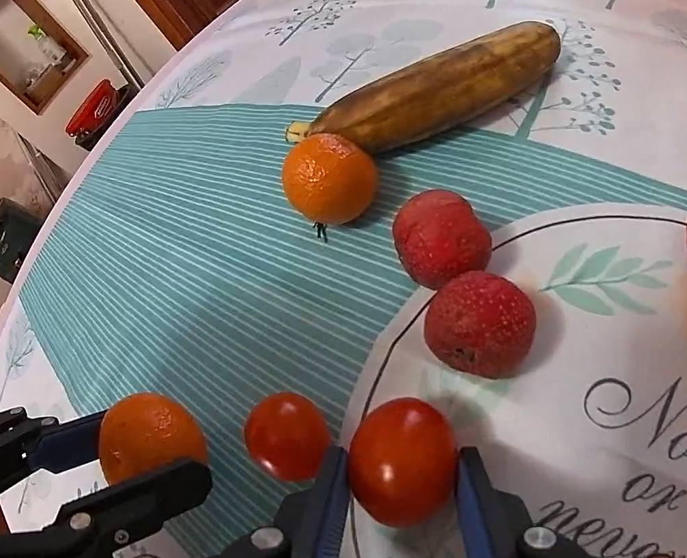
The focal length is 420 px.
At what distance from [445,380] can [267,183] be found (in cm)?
14.6

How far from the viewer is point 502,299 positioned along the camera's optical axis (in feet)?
0.362

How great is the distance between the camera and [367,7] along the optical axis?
300mm

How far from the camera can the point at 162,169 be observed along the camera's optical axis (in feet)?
0.948

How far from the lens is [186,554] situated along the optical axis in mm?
141

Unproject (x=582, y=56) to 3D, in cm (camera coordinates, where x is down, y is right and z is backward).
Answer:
(-13.4, 12.7, -18.4)

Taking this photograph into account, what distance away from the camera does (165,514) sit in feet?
0.362

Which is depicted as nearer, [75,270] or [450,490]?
[450,490]

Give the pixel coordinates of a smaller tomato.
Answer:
[285, 435]

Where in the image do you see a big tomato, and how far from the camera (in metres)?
[401, 461], 0.099 metres

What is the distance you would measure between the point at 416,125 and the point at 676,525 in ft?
0.599

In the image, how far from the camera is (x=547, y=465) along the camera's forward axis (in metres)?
0.106

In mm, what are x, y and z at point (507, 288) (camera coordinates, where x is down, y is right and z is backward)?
(2, 46, -113)

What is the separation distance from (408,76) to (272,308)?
0.388 ft

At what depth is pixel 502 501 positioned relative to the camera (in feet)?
0.273

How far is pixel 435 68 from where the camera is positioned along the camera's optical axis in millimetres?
166

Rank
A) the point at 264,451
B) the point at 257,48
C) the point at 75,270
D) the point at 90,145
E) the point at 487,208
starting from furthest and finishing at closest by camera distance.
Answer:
the point at 90,145 > the point at 257,48 > the point at 75,270 > the point at 487,208 > the point at 264,451

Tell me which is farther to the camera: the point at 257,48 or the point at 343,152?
the point at 257,48

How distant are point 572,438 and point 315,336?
0.101 metres
